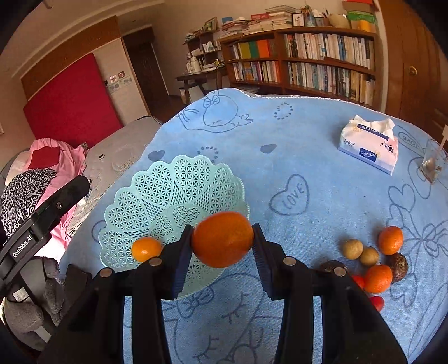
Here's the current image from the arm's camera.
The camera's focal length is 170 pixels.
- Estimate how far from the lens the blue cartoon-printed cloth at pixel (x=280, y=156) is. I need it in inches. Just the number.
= 12.1
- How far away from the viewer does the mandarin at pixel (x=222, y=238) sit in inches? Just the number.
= 3.8
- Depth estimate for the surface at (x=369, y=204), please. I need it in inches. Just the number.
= 7.6
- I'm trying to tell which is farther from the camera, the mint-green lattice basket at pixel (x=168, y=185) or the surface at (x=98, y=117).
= surface at (x=98, y=117)
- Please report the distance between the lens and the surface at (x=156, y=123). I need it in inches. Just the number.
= 72.2
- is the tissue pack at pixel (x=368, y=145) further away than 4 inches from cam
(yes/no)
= yes
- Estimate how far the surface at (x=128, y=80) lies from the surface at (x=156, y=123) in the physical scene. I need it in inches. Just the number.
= 78.7
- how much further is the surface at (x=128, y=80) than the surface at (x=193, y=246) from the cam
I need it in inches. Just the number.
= 101.2
